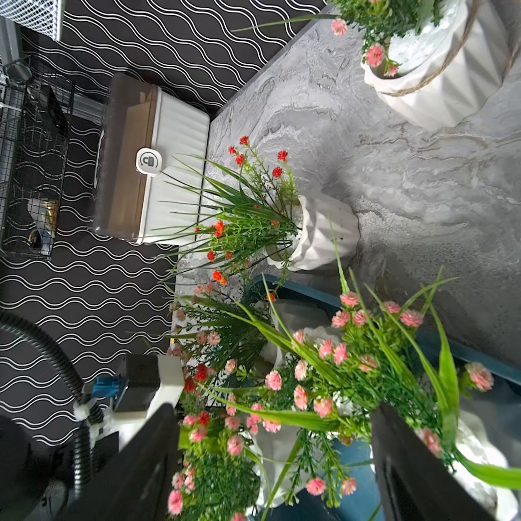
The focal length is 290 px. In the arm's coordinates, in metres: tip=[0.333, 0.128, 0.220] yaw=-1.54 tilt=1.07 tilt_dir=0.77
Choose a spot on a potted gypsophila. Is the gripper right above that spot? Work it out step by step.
Potted gypsophila: pixel (260, 221)
Where the gripper would land: (394, 395)
Offset right in the image ≈ -0.123 m
Offset up in the image ≈ 0.117 m
Image right, in the arm's axes = (cos(yaw), sin(yaw)) = (cos(-1.54), sin(-1.54)) = (0.031, -1.000)
Image up, in the arm's axes = (-sin(yaw), cos(yaw)) = (1.000, 0.031)
Move = offset right * image right + offset up * image up = -0.123 * (0.031, -1.000) + 0.117 * (1.000, 0.031) = (0.113, 0.127) m
New position = tip + move = (0.333, 0.128) + (0.113, 0.127) = (0.446, 0.255) m
Distance to move = sqrt(0.113^2 + 0.127^2) = 0.170 m
Lined up (within 0.02 m)? 0.170 >= 0.02, so no
